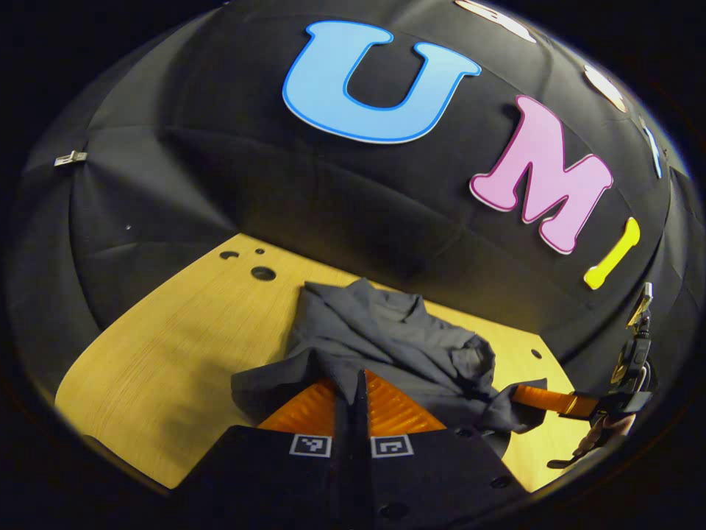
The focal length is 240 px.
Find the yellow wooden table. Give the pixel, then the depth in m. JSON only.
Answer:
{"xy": [177, 346], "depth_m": 0.245}

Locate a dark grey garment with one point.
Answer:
(390,338)

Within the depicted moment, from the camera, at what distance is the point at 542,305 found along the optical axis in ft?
1.804

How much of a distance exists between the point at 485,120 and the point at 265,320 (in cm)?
55.7

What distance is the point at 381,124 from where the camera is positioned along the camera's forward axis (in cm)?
32.8

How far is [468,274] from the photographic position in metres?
0.524

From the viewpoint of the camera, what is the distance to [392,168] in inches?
15.05

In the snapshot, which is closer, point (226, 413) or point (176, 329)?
point (226, 413)

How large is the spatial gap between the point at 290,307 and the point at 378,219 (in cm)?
25.9

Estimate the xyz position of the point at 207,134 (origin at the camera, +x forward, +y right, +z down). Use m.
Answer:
(0.367, -0.318, -0.328)

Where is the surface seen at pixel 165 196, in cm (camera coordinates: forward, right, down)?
(43.4, -47.8, -20.3)

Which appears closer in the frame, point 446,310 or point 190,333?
point 190,333

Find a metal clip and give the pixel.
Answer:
(70, 157)

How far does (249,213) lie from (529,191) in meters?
0.621

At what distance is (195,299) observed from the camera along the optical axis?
0.343 m

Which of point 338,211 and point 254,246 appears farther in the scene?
point 254,246

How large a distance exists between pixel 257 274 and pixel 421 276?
38.5 centimetres

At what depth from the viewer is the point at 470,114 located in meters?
0.291

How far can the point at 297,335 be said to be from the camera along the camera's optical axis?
1.067 feet

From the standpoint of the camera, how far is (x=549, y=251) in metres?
0.427
